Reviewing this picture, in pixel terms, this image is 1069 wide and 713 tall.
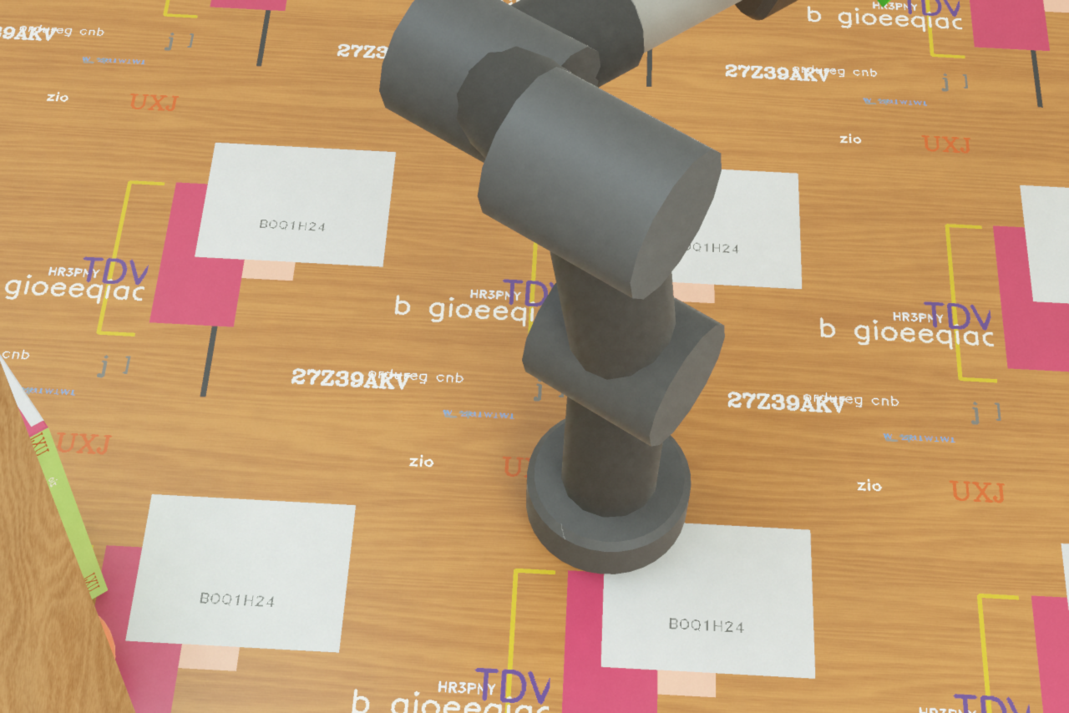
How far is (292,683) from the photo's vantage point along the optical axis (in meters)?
1.027

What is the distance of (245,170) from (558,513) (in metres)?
0.330

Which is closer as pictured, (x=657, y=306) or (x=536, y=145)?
(x=536, y=145)

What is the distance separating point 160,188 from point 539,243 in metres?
0.481

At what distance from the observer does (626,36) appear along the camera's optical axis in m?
0.884

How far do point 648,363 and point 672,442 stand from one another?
16.9 cm

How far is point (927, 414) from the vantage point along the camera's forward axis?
1.130 m

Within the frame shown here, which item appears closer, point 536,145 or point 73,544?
point 536,145

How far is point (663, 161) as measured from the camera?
0.758 metres

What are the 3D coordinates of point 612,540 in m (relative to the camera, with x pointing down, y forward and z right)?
(0.100, 1.040, 0.042)

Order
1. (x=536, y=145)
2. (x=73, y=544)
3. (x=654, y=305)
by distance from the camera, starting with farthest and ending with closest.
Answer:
(x=73, y=544), (x=654, y=305), (x=536, y=145)

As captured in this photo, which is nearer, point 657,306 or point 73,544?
point 657,306

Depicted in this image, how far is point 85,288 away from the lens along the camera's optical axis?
3.823ft

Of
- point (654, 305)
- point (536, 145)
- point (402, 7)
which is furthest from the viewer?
point (402, 7)

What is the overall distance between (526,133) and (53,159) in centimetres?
54.3

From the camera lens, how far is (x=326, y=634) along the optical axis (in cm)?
104.4

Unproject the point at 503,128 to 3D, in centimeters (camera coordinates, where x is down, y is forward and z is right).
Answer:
(-9.2, 77.3, -1.3)

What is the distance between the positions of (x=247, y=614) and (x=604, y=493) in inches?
8.16

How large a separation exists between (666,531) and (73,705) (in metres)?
0.481

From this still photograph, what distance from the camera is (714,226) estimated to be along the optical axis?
1202 millimetres

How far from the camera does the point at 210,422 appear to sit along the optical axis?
1115 mm

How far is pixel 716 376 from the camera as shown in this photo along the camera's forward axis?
114.1 cm

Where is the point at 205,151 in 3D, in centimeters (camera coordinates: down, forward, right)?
(-13.1, 122.6, -21.0)
